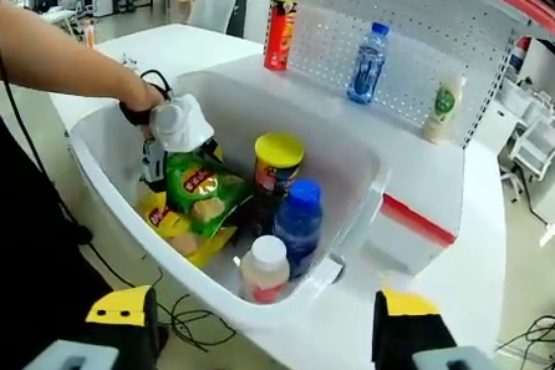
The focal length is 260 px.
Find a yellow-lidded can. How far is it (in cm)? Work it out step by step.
Pixel: (278, 150)
Opposite edges: (279, 132), (279, 194)
Size in pixels = 194 - 132 = 62 px
True size ≈ 9.2 cm
Depth = focal length × true size / size in pixels = 260 × 9.2 / 62 = 38.6 cm
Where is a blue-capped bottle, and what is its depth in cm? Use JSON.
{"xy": [370, 65], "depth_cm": 54.9}
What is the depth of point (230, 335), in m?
0.946
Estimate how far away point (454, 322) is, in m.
0.359
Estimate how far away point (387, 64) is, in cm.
59.8
